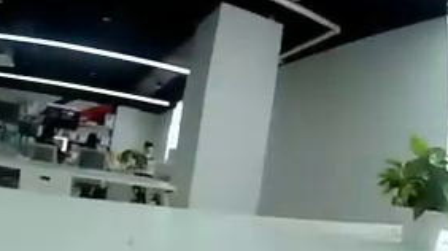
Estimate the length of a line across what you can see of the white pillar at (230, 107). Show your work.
Actual size ≈ 84.9 cm
Endpoints: (185, 102), (270, 113)
Size in the image = √((270 − 185)² + (113 − 102)²) = 86 px
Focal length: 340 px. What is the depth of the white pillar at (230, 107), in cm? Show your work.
Depth = focal length × actual size / size in the image = 340 × 84.9 / 86 = 335.7 cm
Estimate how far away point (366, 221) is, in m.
2.82
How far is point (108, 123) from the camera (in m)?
5.42
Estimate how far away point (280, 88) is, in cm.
431.7
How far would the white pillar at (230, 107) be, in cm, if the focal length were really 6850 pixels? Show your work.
Depth = focal length × actual size / size in the image = 6850 × 84.9 / 86 = 6762.4 cm
